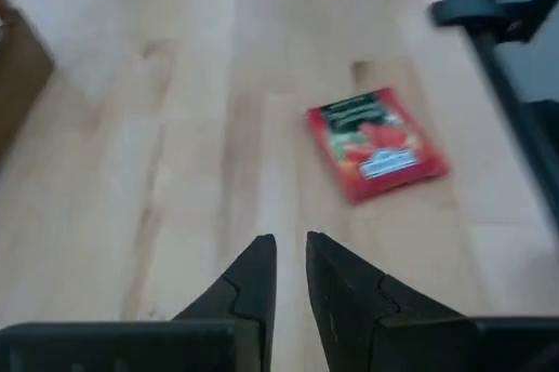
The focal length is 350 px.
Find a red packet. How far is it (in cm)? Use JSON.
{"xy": [380, 150], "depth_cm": 21.5}
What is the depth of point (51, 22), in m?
0.34
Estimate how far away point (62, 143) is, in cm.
25.1
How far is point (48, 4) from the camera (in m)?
0.35
